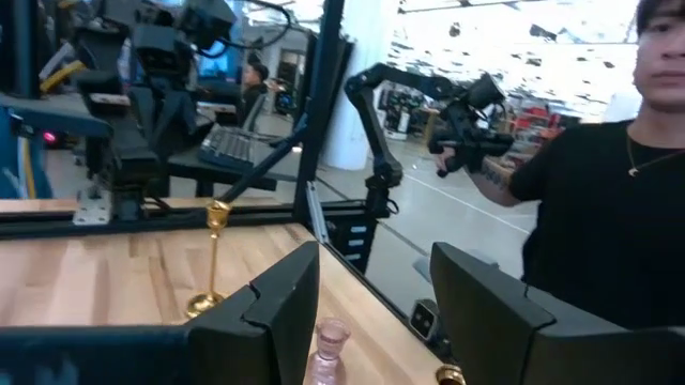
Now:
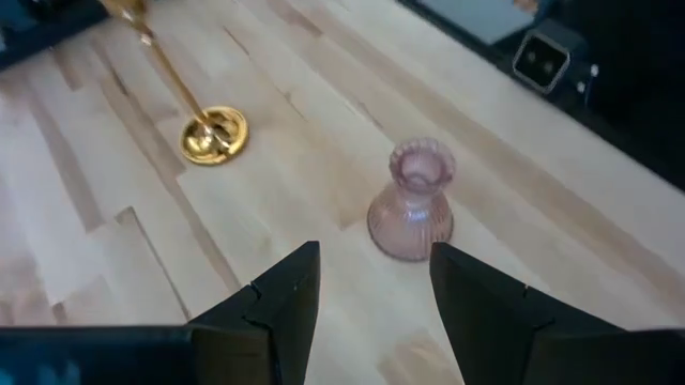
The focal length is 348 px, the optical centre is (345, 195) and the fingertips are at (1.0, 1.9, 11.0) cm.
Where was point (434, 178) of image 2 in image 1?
[337, 337]
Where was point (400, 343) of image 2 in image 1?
out of view
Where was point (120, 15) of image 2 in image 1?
[211, 222]
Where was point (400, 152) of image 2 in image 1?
[322, 324]
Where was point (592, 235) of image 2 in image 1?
out of view
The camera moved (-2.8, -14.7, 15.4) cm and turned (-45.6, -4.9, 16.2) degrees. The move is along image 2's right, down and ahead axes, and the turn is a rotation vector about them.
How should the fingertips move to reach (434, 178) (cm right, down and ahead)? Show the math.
Match in image 1: (337, 337)
Lens distortion: small
Corrected for the turn = (337, 337) rotated by (45.6, 4.9, -16.2) degrees = (367, 40)
Shift in y = 40 − 178 = -138 px
Pixels from centre = 40 − 195 = -155 px
Depth = (focal length × move down − pixels from centre × move ahead) ÷ shift = (348 × (-14.7) − (-155) × 15.4) ÷ (-138) = (-5115.6 − (-2387)) ÷ (-138) = -2728.6 ÷ (-138) = 19.8 cm
Right of the camera = (x − centre x) × depth ÷ focal length = (434 − 345) × 19.8 ÷ 348 = 5.1 cm
Down from the camera = (y − centre y) × depth ÷ focal length = (178 − 195) × 19.8 ÷ 348 = -1.0 cm
Offset = (right, down, depth) − fingertips = (5.1, -1.0, 19.8) − (1.0, 1.9, 11.0) = (4.1, -2.9, 8.8) cm
Is that point where the fingertips would close? no
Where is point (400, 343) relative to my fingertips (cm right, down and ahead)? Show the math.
Match in image 1: out of view, so can't triangulate
Estimated depth ≈ 24.1 cm
Right of the camera = (x − centre x) × depth ÷ focal length = (400 − 345) × 24.1 ÷ 348 = 3.8 cm
Down from the camera = (y − centre y) × depth ÷ focal length = (343 − 195) × 24.1 ÷ 348 = 10.2 cm
Offset = (right, down, depth) − fingertips = (3.8, 10.2, 24.1) − (1.0, 1.9, 11.0) = (2.8, 8.3, 13.1) cm
Is that point where the fingertips would close? no
